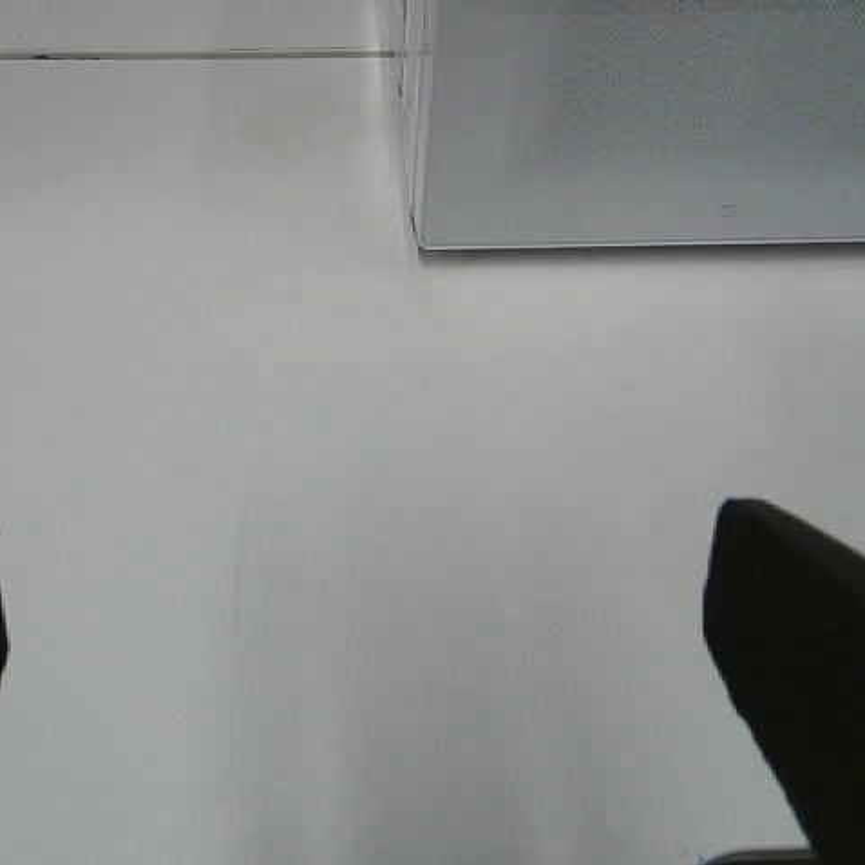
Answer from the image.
How far is the microwave near (567,122) from where the fingertips are? A rough figure will do. Don't use digits.
Answer: Sixteen inches
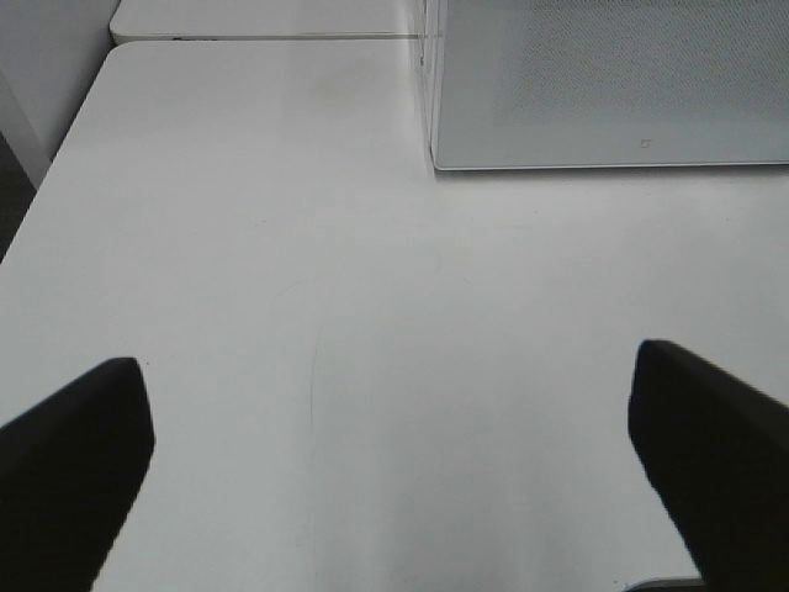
How far is the microwave near (538,83) from where the fingertips are? A rough figure will do. Don't use digits.
Answer: Sixteen inches
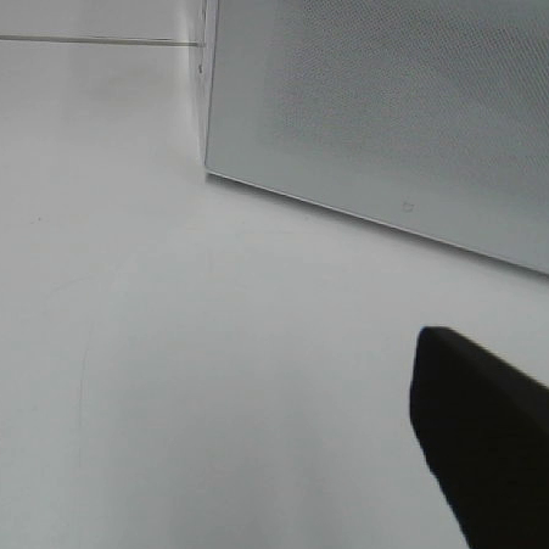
How far is the microwave near (426,112) from where the fingertips are? A rough figure will do. Don't use digits.
Answer: Thirteen inches
